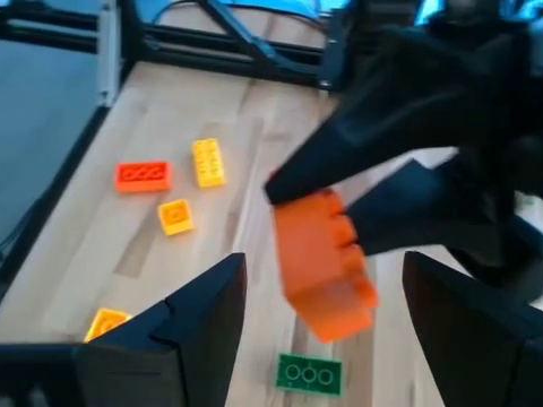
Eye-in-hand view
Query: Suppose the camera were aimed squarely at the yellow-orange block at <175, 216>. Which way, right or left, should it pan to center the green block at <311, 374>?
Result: right
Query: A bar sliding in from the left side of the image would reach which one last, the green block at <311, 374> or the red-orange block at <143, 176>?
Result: the green block
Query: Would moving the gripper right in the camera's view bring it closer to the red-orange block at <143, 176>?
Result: no
